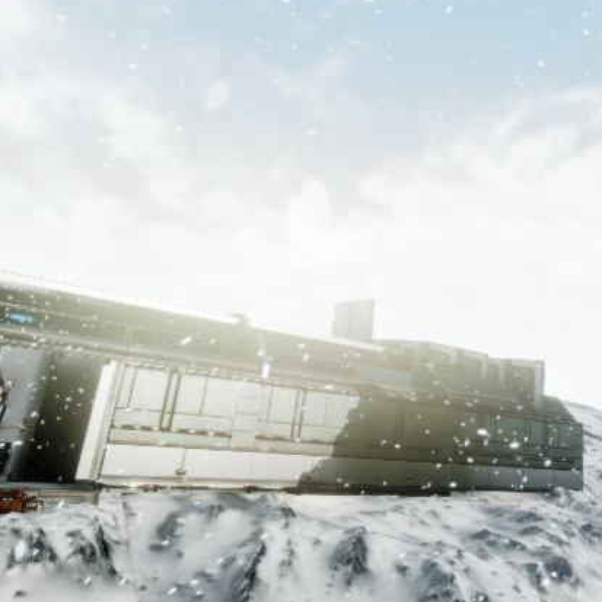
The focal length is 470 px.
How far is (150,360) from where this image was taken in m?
12.1

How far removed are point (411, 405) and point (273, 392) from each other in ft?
16.2

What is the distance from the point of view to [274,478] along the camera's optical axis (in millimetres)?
13060

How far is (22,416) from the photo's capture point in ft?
34.2

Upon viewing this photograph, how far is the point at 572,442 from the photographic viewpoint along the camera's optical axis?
18.8 m

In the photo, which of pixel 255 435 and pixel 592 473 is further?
pixel 592 473

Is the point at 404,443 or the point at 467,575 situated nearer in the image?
the point at 467,575

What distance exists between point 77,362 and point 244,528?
529 centimetres

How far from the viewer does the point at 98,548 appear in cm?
829

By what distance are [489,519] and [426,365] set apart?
5.65 meters

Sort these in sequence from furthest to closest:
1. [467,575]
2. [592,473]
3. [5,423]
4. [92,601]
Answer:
[592,473] → [5,423] → [467,575] → [92,601]

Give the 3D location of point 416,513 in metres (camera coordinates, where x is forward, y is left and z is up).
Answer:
(13.44, -3.28, -5.93)

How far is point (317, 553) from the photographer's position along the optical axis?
9.53 metres

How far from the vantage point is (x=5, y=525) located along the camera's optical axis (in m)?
7.86

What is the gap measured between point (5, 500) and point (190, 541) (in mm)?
3418

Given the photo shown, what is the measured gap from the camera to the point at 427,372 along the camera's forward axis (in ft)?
59.8

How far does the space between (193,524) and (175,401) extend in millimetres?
3046

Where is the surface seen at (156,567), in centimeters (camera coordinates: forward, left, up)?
(885, 252, -470)

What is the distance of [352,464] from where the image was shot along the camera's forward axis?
14.2 meters

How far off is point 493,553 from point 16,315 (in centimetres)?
1659

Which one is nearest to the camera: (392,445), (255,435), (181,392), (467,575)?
(467,575)

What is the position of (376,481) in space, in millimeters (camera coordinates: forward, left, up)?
(14515, -2350, -5444)
